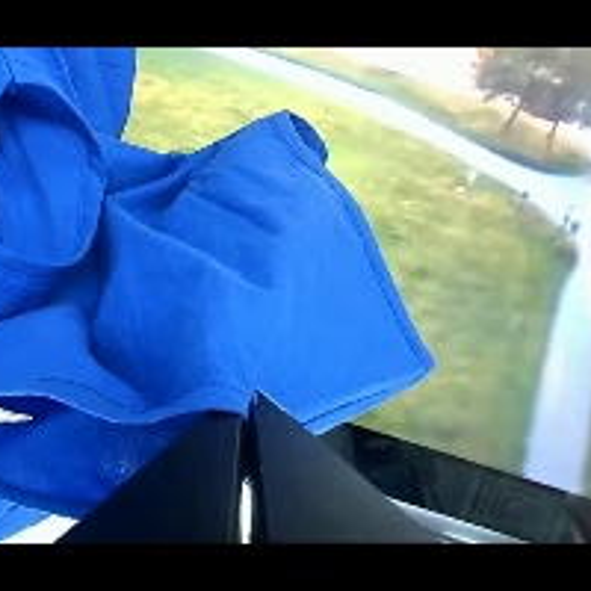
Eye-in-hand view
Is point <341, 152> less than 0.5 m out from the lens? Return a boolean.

True

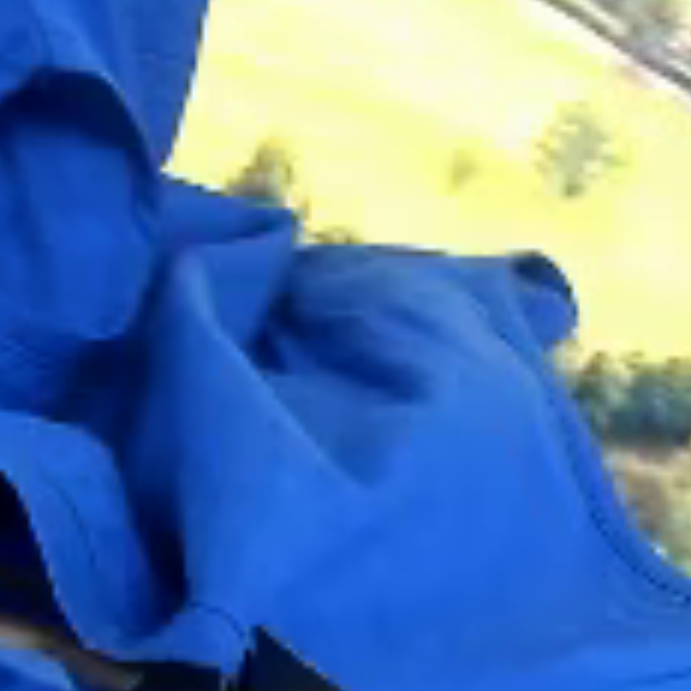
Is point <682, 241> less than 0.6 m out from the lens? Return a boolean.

True

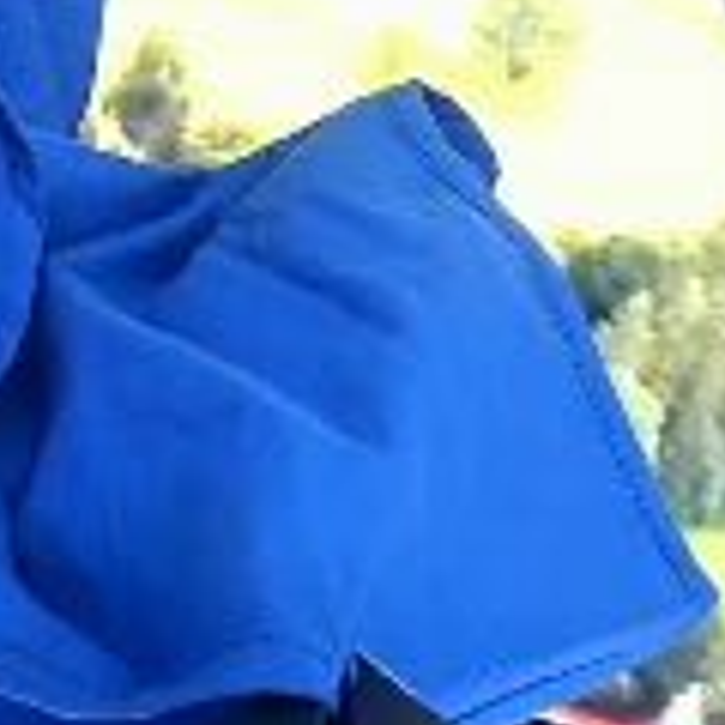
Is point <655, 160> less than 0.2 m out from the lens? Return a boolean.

False

